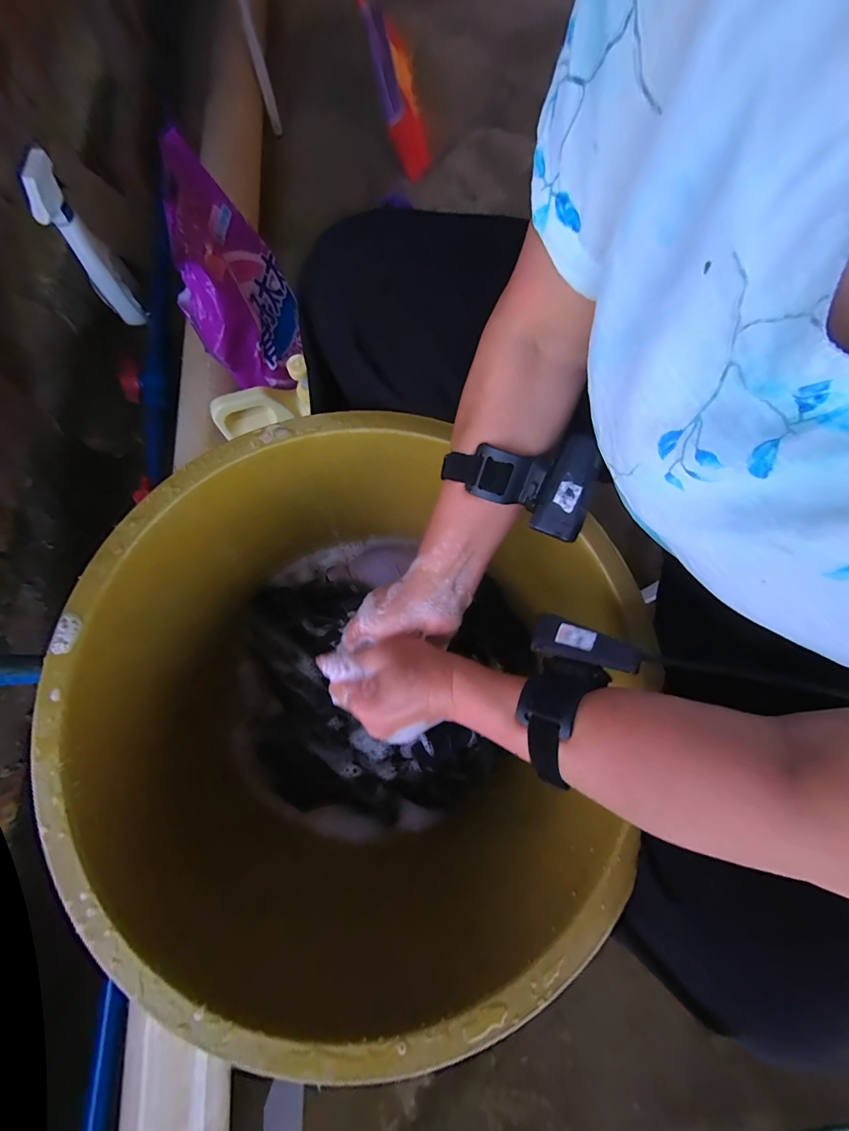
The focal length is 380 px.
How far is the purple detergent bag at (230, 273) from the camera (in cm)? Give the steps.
Endpoints: (160, 138), (290, 388)
True size ≈ 39.9 cm
Apparent size = √((290 − 160)² + (388 − 138)²) = 282 px
Distance from the camera = focal length × true size / apparent size = 380 × 39.9 / 282 = 53.8 cm
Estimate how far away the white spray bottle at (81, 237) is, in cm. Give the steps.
Endpoints: (25, 155), (143, 326)
True size ≈ 32.6 cm
Apparent size = √((143 − 25)² + (326 − 155)²) = 208 px
Distance from the camera = focal length × true size / apparent size = 380 × 32.6 / 208 = 59.6 cm
